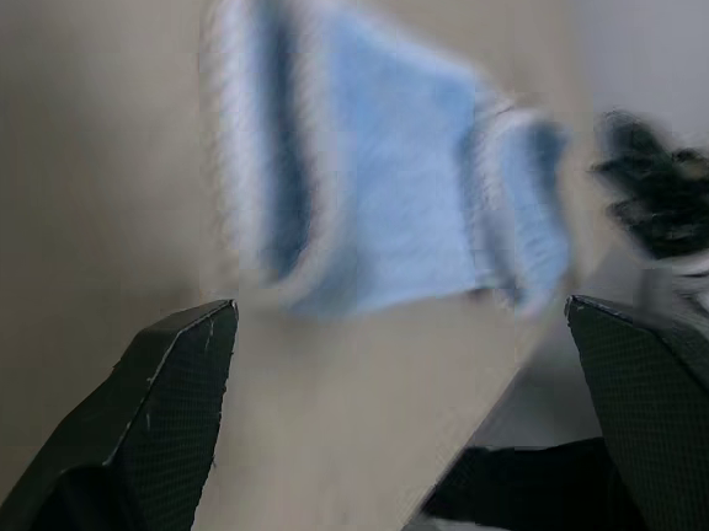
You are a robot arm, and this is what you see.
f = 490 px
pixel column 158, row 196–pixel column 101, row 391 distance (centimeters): 6.1
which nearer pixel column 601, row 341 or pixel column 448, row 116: pixel column 601, row 341
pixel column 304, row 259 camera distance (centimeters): 14.6
